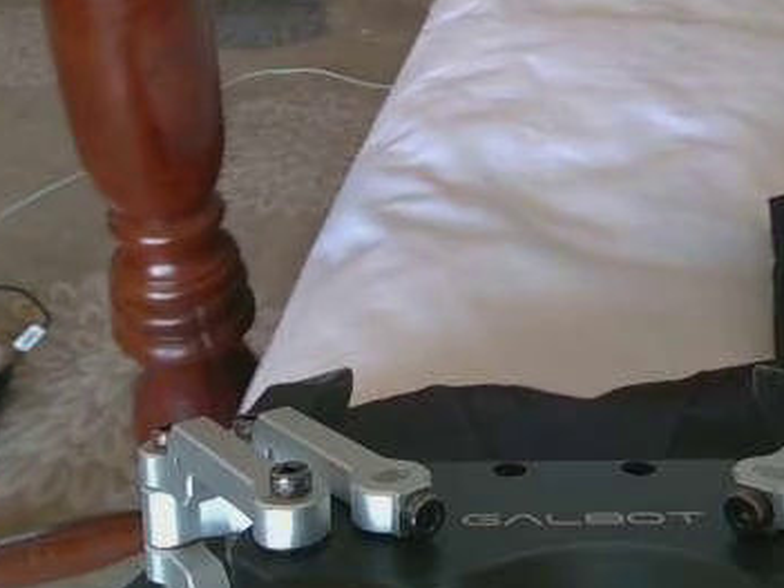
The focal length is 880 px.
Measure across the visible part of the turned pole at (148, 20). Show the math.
Actual size: about 9.1 cm
Edge pixels: (50, 42), (205, 8)
Apparent size = sqrt((205 - 50)^2 + (42 - 8)^2) = 159 px
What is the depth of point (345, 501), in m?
0.139
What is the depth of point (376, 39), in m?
2.140
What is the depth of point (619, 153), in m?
0.546
